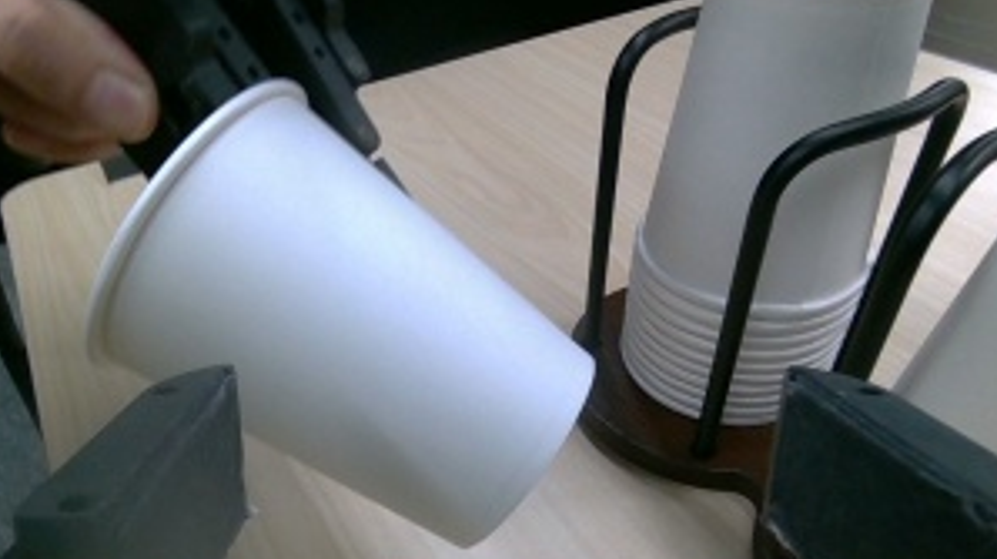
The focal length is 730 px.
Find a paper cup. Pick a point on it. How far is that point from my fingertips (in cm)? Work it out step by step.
Where the fingertips would meet: pixel (501, 403), depth ≈ 11.2 cm
Paper cup: pixel (286, 272), depth ≈ 14.2 cm
Ahead = object depth - fingertip depth = 14.2 - 11.2 = 3.0 cm
Right of the fingertips ≈ -4.0 cm
Down from the fingertips ≈ -2.4 cm
Straight-line distance = sqrt(ahead^2 + right^2 + down^2) = sqrt(3.0^2 + (-4.0)^2 + (-2.4)^2) = 5.5 cm
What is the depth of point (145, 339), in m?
0.15
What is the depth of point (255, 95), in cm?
14.6
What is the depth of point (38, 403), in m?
0.31
